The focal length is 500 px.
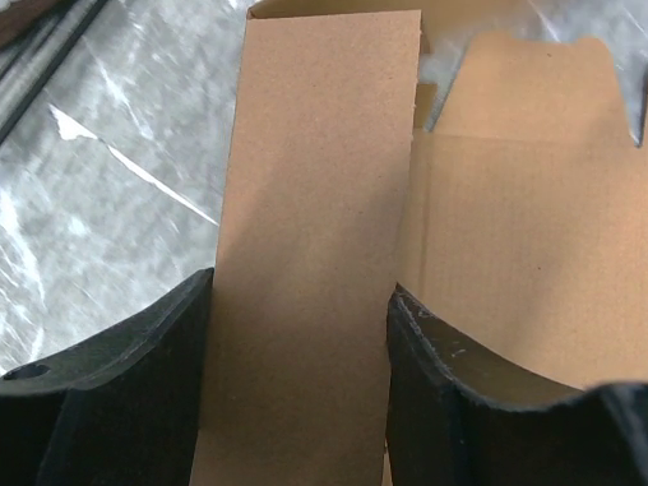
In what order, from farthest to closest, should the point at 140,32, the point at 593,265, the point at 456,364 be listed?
the point at 140,32, the point at 593,265, the point at 456,364

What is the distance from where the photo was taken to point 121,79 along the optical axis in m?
0.23

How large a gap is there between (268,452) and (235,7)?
19.8cm

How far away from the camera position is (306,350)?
12.4cm

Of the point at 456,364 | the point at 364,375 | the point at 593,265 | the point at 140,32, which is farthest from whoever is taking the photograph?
the point at 140,32

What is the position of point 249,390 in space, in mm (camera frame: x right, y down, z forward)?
(-19, 37, 126)

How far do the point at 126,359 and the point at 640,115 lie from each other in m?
0.23

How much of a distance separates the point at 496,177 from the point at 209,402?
0.507 ft

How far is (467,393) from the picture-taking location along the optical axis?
0.216 ft

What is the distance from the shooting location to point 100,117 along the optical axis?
230 mm

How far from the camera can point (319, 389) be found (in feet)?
0.40

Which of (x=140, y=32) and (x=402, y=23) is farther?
(x=140, y=32)

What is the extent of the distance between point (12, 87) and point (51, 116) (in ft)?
0.08

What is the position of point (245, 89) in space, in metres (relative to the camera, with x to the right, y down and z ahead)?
(-0.022, -0.043, 0.138)

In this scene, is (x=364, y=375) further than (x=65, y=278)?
No

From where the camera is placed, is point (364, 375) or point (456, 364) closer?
point (456, 364)

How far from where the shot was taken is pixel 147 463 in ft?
0.31

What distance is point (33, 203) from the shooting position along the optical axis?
228 millimetres

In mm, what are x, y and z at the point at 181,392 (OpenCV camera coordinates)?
(-33, 34, 115)

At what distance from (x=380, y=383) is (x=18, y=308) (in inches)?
7.35

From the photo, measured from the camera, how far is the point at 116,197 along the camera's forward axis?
227 mm

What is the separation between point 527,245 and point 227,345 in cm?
14.3

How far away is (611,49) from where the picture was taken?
22.3 cm
